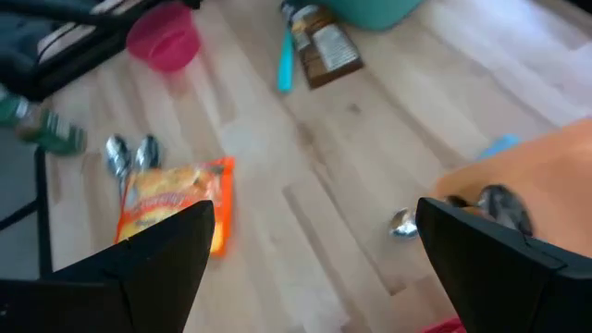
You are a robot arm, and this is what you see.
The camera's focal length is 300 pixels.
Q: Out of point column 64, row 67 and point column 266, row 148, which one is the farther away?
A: Point column 64, row 67.
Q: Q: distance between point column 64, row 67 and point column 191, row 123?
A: About 33 centimeters.
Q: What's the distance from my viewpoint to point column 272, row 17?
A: About 48 centimeters.
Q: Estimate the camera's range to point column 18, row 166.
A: About 50 centimeters.
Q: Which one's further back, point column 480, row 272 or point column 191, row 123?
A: Point column 191, row 123.
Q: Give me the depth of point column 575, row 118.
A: About 30 centimeters.
